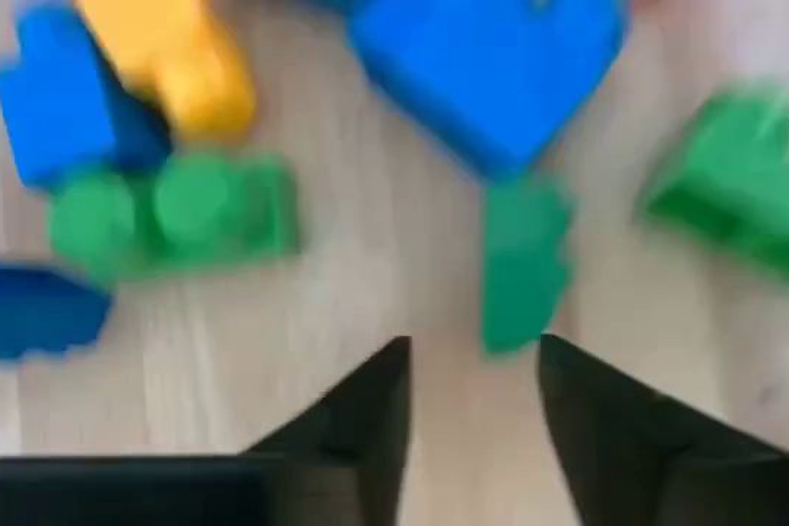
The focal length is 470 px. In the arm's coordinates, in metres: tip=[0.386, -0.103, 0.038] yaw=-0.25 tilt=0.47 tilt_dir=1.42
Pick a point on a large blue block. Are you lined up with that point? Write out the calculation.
Large blue block: at (29, 311)
Going straight down, the gripper lands at: (466, 342)
Gap right in the picture: about -0.131 m
Gap up in the picture: about 0.010 m
Picture right, in the arm's axes = (cos(yaw), sin(yaw)) = (cos(-0.25), sin(-0.25)) = (0.969, -0.247)
Picture up, in the arm's axes = (-sin(yaw), cos(yaw)) = (0.247, 0.969)
Move = gap right * picture right + gap up * picture up = -0.131 * (0.969, -0.247) + 0.010 * (0.247, 0.969) = (-0.124, 0.042) m
Goal = tip + move = (0.386, -0.103) + (-0.124, 0.042) = (0.262, -0.061) m
Length of the move = sqrt((-0.124)^2 + 0.042^2) = 0.131 m
Lined up (within 0.02 m)? 0.131 >= 0.02, so no
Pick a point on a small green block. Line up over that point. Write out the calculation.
Small green block: at (205, 216)
Going straight down, the gripper lands at: (466, 342)
Gap right in the picture: about -0.073 m
Gap up in the picture: about 0.036 m
Picture right, in the arm's axes = (cos(yaw), sin(yaw)) = (cos(-0.25), sin(-0.25)) = (0.969, -0.247)
Picture up, in the arm's axes = (-sin(yaw), cos(yaw)) = (0.247, 0.969)
Move = gap right * picture right + gap up * picture up = -0.073 * (0.969, -0.247) + 0.036 * (0.247, 0.969) = (-0.062, 0.053) m
Goal = tip + move = (0.386, -0.103) + (-0.062, 0.053) = (0.324, -0.050) m
Length of the move = sqrt((-0.062)^2 + 0.053^2) = 0.082 m
Lined up to begin with (within 0.02 m)? 0.082 >= 0.02, so no
